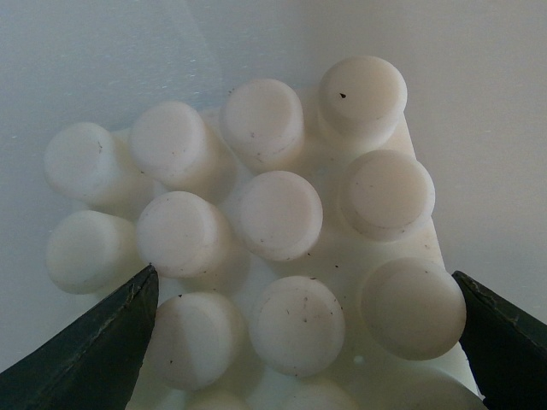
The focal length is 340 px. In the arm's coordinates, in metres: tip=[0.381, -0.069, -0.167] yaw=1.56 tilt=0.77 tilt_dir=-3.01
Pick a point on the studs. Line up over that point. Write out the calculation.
Studs: pixel (278, 214)
Going straight down, the gripper lands at: (300, 285)
Offset right in the image ≈ -0.005 m
Offset up in the image ≈ 0.019 m
Image right, in the arm's axes = (cos(yaw), sin(yaw)) = (cos(1.56), sin(1.56)) = (0.011, 1.000)
Image up, in the arm's axes = (-sin(yaw), cos(yaw)) = (-1.000, 0.011)
Move = offset right · image right + offset up · image up = -0.005 · (0.011, 1.000) + 0.019 · (-1.000, 0.011) = (-0.019, -0.005) m
New position = tip + move = (0.381, -0.069) + (-0.019, -0.005) = (0.362, -0.074) m
Distance to move = √((-0.019)² + (-0.005)²) = 0.01965 m
Lined up already (within 0.02 m)? 0.01965 < 0.02, so yes
